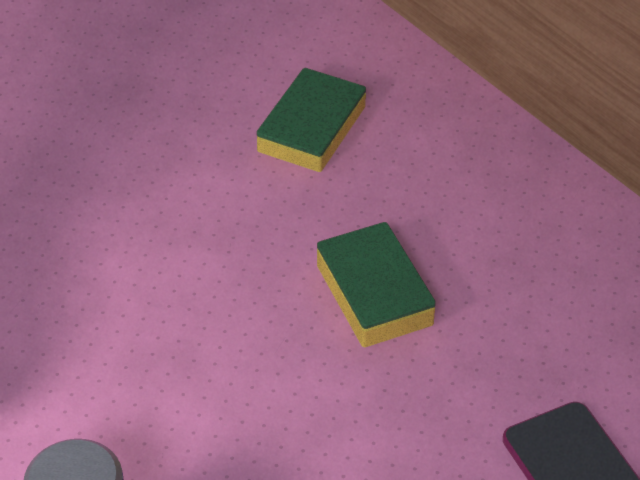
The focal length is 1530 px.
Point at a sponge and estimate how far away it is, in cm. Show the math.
Location: (375, 284)
Edge pixels: (338, 304), (412, 263)
Apparent size = √((412 - 338)² + (304 - 263)²) = 85 px
Physical size ≈ 7.1 cm
Distance from the camera = focal length · physical size / apparent size = 1530 · 7.1 / 85 = 127.8 cm
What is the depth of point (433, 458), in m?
1.174
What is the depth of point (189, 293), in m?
1.288
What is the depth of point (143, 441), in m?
1.184
